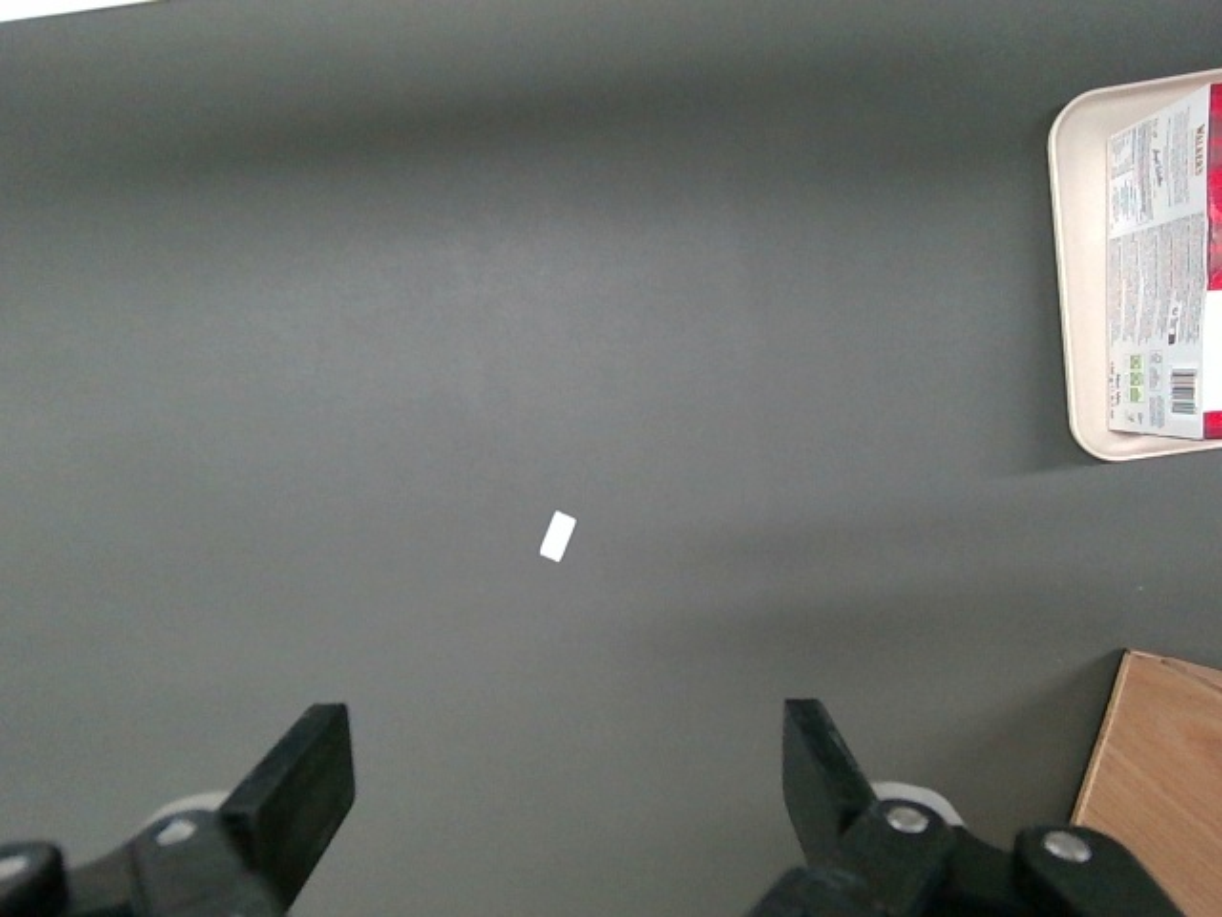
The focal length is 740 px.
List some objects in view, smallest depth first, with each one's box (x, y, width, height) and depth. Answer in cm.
white and red box: [1106, 84, 116, 355], 47.0 cm
brown wooden block: [1073, 651, 149, 266], 51.6 cm
beige plastic tray: [1048, 69, 174, 391], 52.2 cm
small white rectangle: [540, 510, 37, 52], 57.7 cm

